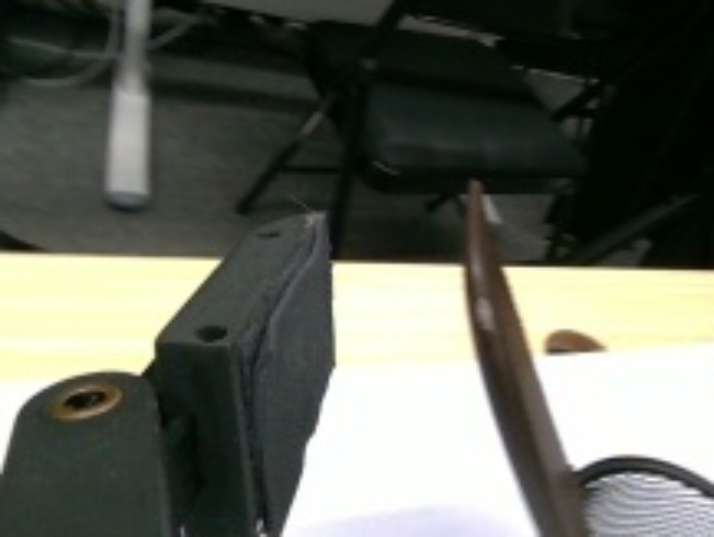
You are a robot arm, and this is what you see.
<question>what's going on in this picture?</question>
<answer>a black gripper jaw and a thin dark brown object are seen over a white surface by a light wood edge, with part of a black-rimmed mesh item at the lower right and a dark chair behind.</answer>
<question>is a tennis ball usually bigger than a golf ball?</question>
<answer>yes, a tennis ball is quite a bit bigger than a golf ball.</answer>
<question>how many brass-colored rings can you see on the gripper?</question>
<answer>just one</answer>
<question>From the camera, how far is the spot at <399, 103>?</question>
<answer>1.051 meters</answer>
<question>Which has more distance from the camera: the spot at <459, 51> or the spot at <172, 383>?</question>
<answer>the spot at <459, 51></answer>
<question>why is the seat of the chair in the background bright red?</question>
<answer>it's not red, it's black</answer>
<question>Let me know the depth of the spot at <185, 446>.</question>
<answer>0.077 meters</answer>
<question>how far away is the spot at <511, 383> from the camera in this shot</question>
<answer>0.133 meters</answer>
